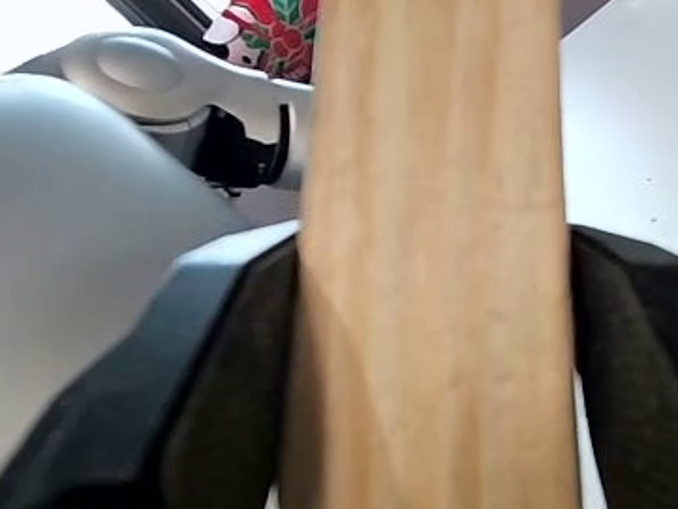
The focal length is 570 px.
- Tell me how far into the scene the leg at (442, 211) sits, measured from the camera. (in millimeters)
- 85 mm
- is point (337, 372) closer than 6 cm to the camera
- no
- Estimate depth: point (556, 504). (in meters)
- 0.071 m
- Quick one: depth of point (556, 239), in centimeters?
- 7.9 cm
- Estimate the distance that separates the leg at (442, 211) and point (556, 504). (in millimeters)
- 42 mm
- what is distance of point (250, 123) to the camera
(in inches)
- 11.7 in
